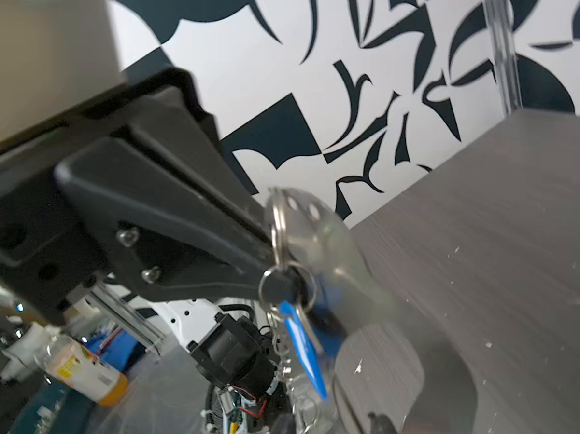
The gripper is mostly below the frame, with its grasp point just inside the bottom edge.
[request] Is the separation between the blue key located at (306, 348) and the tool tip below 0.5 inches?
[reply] no
